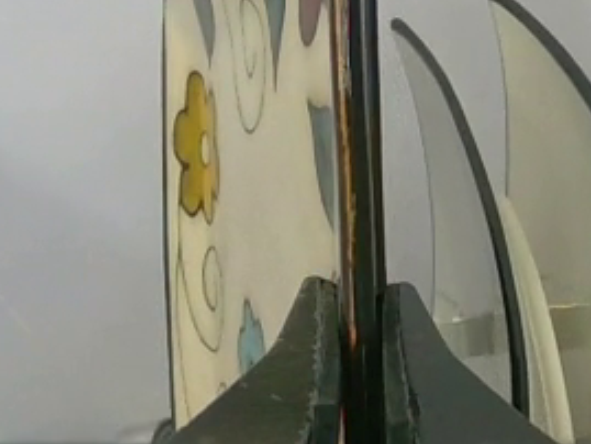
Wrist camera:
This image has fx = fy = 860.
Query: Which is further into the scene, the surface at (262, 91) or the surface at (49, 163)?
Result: the surface at (49, 163)
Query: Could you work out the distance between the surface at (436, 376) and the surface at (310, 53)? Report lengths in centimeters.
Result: 6.1 cm
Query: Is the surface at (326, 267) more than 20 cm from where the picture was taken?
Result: no
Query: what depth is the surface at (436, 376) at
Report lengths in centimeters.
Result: 9.8 cm
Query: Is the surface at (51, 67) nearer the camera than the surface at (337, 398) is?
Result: no
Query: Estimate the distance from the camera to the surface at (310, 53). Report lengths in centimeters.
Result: 13.7 cm
